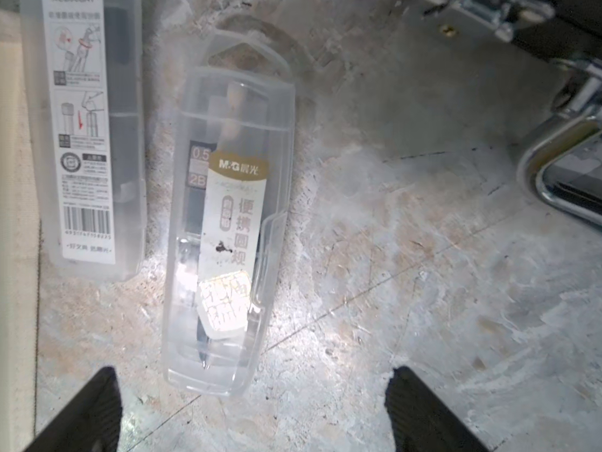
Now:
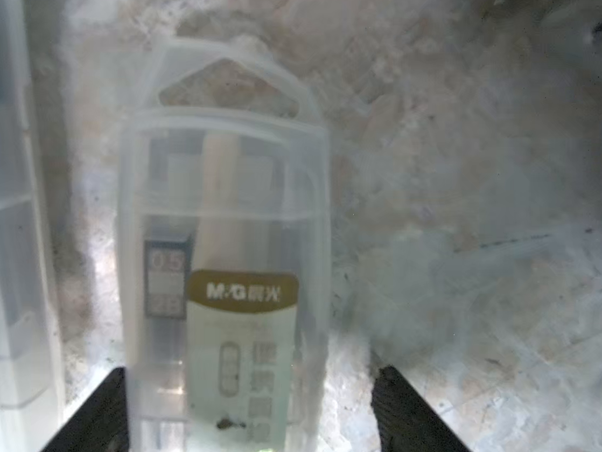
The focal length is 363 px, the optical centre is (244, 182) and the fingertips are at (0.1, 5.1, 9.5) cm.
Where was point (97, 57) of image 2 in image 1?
[175, 43]
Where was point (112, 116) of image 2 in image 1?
[181, 75]
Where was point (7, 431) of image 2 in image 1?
[117, 247]
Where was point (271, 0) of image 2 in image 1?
[267, 9]
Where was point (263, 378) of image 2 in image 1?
[244, 221]
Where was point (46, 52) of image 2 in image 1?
[149, 40]
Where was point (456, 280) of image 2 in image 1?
[386, 182]
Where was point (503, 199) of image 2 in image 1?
[412, 126]
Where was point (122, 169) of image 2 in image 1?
[184, 101]
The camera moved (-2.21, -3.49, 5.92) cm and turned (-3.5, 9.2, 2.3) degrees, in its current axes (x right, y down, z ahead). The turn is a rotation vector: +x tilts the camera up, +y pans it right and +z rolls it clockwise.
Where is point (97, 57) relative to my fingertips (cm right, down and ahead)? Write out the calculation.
Match in image 1: (175, 43)
Lens distortion: small, but non-square pixels can throw off triangulation
Depth by eye ≈ 8.0 cm
Right of the camera ≈ -3.3 cm
Down from the camera ≈ -2.6 cm
Offset = (right, down, depth) - fingertips = (-3.3, -2.6, 8.0) - (0.1, 5.1, 9.5) = (-3.4, -7.7, -1.5) cm
Between the fingers? no
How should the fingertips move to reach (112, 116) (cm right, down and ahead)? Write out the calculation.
Match in image 1: (181, 75)
Lens distortion: small, but non-square pixels can throw off triangulation
Depth by eye ≈ 8.3 cm
Right of the camera = (x - centre x) · depth / focal length = (112 - 244) · 8.3 / 363 = -3.0 cm
Down from the camera = (y - centre y) · depth / focal length = (116 - 182) · 8.3 / 363 = -1.5 cm
Offset = (right, down, depth) - fingertips = (-3.0, -1.5, 8.3) - (0.1, 5.1, 9.5) = (-3.1, -6.6, -1.2) cm
Between the fingers? no
